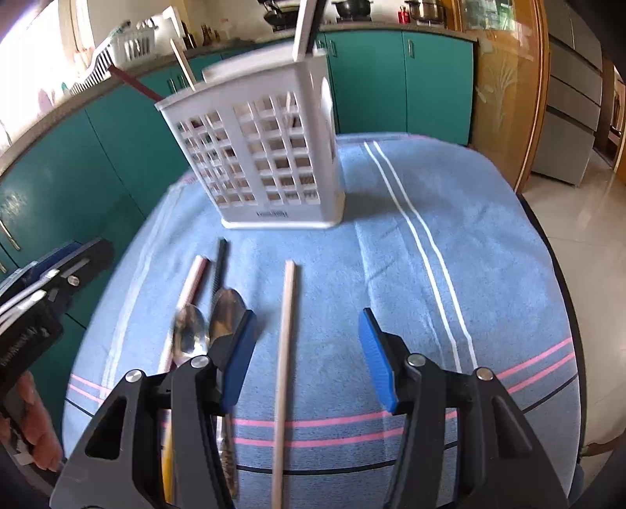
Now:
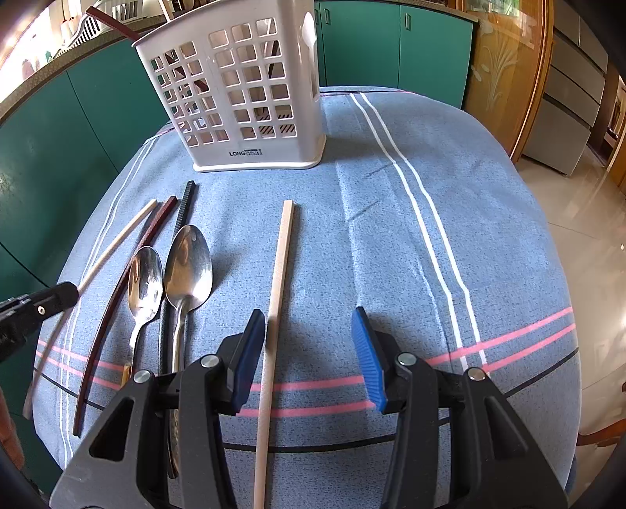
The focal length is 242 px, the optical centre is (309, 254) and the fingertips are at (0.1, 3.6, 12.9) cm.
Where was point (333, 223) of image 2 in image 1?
[355, 283]
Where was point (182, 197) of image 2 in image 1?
[217, 257]
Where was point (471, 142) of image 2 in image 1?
[477, 187]
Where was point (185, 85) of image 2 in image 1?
[212, 150]
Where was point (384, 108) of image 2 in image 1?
[396, 159]
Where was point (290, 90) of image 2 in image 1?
[311, 159]
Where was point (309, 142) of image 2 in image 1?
[330, 205]
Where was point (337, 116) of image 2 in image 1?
[353, 169]
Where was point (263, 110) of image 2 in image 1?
[287, 178]
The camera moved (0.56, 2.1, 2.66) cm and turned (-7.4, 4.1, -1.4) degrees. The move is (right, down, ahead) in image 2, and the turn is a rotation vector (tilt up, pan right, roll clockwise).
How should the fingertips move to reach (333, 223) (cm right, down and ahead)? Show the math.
Match in image 1: (355, 283)
Lens distortion: small
Without the rotation = (355, 283) rotated by (7.4, -4.1, 1.4) degrees = (337, 252)
Shift in y = 252 - 223 = 29 px
Pixels from centre = 252 - 254 = -2 px
Depth = (focal length * move down - pixels from centre * move ahead) / shift = (242 * 2.1 - (-2) * 2.66) / 29 = (508.2 - (-5.32)) / 29 = 513.52 / 29 = 17.7 cm
Right of the camera = (x - centre x) * depth / focal length = (333 - 309) * 17.7 / 242 = 1.8 cm
Down from the camera = (y - centre y) * depth / focal length = (223 - 254) * 17.7 / 242 = -2.3 cm
From the fingertips = (right, down, depth) - fingertips = (1.8, -2.3, 17.7) - (0.1, 3.6, 12.9) = (1.7, -5.9, 4.8) cm
Is that point where the fingertips would close? no
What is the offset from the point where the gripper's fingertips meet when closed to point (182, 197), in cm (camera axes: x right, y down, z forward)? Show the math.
Match in image 1: (217, 257)
Lens distortion: too large to triangulate
Estimated depth ~ 19.8 cm
Right of the camera ~ -11.8 cm
Down from the camera ~ -5.2 cm
From the fingertips = (right, down, depth) - fingertips = (-11.8, -5.2, 19.8) - (0.1, 3.6, 12.9) = (-11.9, -8.8, 6.9) cm
Is that point where the fingertips would close? no
